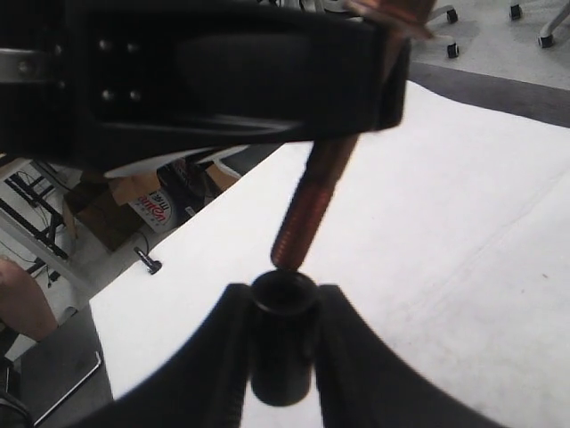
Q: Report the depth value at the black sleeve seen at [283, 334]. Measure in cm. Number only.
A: 10.5
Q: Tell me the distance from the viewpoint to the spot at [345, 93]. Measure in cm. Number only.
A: 8.5
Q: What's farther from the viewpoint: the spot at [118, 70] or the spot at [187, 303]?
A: spot at [187, 303]
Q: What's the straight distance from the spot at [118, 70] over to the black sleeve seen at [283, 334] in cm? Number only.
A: 7.4
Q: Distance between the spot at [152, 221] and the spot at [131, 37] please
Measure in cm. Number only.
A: 203.3
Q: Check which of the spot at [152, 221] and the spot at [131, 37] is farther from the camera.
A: spot at [152, 221]
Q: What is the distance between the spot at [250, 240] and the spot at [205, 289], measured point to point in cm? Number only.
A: 9.0
